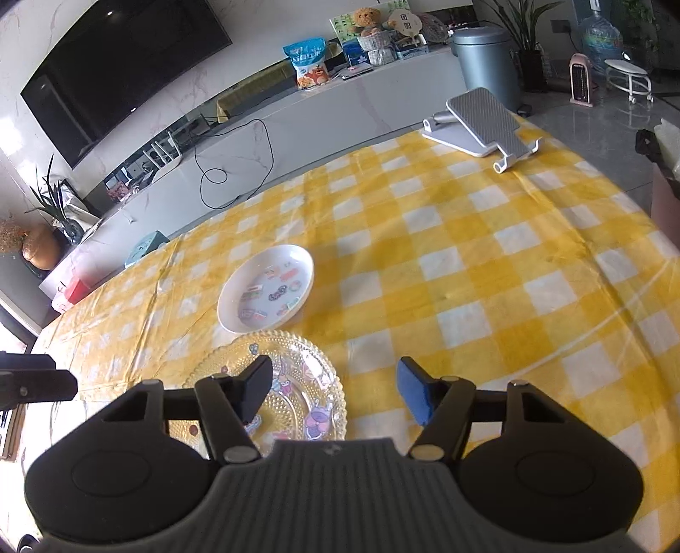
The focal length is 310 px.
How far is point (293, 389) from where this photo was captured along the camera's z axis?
0.663 ft

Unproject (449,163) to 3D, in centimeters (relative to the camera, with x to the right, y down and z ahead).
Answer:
(12.0, -12.9, 30.4)

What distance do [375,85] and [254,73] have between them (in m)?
0.62

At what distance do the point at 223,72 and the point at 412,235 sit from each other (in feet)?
5.05

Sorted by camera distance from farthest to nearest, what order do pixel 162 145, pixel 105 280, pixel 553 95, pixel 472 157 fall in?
pixel 105 280
pixel 162 145
pixel 553 95
pixel 472 157

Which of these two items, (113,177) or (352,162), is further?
(113,177)

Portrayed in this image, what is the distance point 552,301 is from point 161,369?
0.34 meters

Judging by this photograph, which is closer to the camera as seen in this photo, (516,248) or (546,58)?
(516,248)

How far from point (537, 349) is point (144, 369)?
35.3cm

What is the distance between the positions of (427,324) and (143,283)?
413 millimetres

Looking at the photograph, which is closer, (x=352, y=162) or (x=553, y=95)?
(x=352, y=162)

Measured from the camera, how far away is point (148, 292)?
390 mm

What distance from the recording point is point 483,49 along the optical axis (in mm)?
861

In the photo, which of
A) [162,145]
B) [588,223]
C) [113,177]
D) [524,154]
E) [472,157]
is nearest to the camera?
[588,223]

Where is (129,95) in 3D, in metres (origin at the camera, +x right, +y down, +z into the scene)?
(-1.036, -0.967, 1.141)

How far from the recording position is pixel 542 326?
0.16 m

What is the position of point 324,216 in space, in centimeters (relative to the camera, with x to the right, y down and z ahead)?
(-1.1, -7.3, 32.6)

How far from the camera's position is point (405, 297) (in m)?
0.22

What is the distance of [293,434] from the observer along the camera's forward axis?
0.600ft

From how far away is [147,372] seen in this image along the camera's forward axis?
285 millimetres

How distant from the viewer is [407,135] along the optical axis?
0.38 metres

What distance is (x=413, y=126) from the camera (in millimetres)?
1279

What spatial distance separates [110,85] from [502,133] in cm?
176.7
